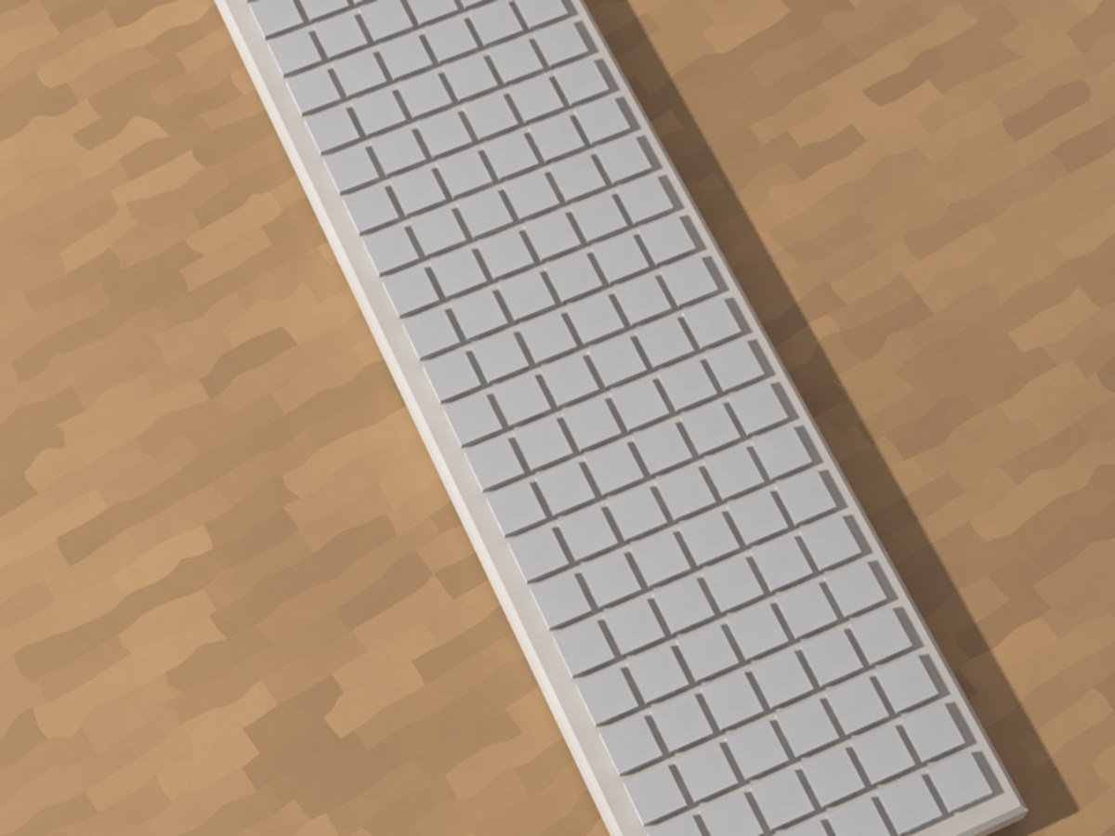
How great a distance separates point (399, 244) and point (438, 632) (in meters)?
0.148

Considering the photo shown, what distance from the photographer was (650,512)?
87.3 centimetres

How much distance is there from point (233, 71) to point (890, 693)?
354 millimetres

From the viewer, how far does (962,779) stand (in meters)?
0.832

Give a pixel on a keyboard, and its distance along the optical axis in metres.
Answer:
(617, 428), 0.887 metres

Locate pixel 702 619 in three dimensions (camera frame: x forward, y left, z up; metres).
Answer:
(0.856, -0.050, -0.069)

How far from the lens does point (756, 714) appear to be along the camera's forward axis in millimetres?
843

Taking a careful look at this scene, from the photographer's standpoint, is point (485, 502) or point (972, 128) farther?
point (972, 128)

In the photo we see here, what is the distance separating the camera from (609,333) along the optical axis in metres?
0.904

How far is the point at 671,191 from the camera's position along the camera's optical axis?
3.058ft

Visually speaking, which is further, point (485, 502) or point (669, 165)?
point (669, 165)

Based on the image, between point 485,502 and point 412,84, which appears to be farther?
point 412,84

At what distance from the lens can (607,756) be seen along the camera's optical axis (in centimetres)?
83.8

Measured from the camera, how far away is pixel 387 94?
946 millimetres

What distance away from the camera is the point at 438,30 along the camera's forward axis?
3.145 ft

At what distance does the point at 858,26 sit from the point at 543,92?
132 millimetres

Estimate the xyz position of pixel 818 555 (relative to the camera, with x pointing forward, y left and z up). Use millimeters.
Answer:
(866, -91, -48)

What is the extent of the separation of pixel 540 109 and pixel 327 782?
0.886 feet
